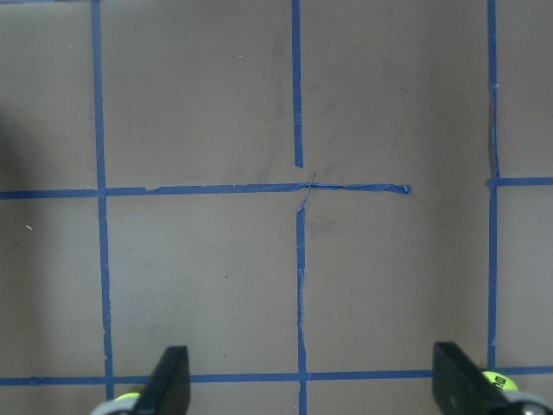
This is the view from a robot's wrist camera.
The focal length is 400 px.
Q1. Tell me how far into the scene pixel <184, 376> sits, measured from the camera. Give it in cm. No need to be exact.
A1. It's roughly 14cm from the lens.

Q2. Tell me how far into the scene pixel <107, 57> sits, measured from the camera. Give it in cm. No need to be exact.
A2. It's roughly 48cm from the lens.

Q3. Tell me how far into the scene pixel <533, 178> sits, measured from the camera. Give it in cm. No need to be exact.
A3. It's roughly 49cm from the lens.

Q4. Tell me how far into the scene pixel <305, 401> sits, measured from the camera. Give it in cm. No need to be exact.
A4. It's roughly 50cm from the lens.

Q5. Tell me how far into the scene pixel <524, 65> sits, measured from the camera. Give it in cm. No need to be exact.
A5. It's roughly 48cm from the lens.

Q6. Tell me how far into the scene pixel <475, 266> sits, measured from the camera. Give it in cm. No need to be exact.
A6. It's roughly 49cm from the lens.

